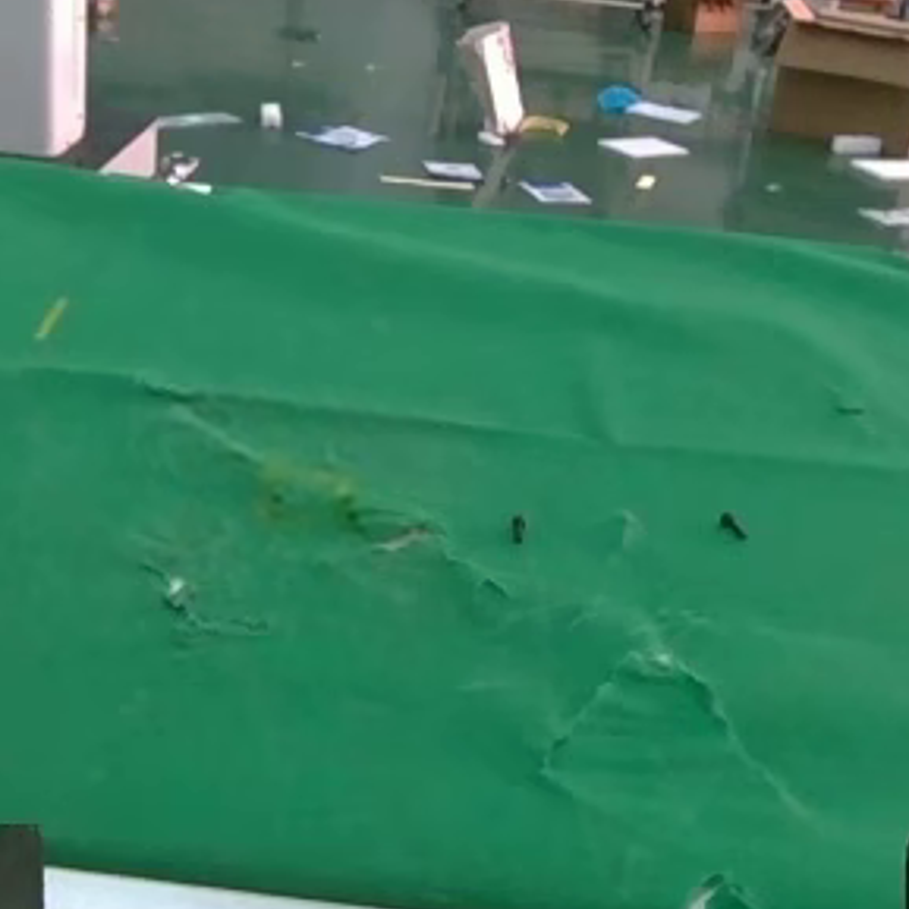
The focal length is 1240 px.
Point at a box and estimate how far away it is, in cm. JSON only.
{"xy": [857, 73], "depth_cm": 433.1}
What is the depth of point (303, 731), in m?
0.37
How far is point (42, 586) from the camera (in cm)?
42.1
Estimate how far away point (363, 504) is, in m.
0.49
